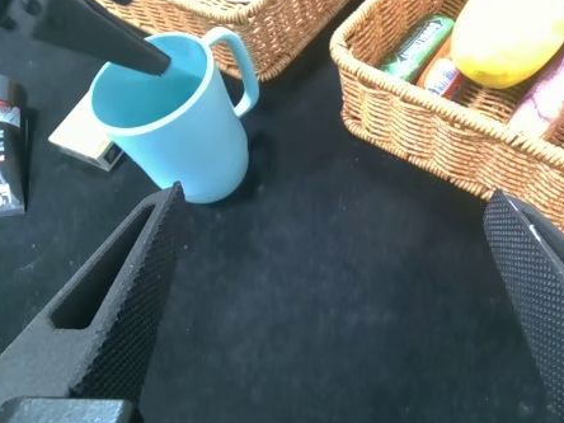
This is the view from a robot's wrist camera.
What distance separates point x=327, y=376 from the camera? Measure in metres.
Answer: Roughly 0.231 metres from the viewpoint.
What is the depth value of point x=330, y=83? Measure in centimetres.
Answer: 33.9 centimetres, roughly.
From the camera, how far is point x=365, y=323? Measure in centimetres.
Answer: The depth is 24.1 centimetres.
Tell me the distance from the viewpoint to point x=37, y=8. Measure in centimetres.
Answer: 19.4 centimetres.
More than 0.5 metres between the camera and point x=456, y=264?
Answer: no
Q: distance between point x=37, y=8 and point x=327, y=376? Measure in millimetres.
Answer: approx 234 millimetres
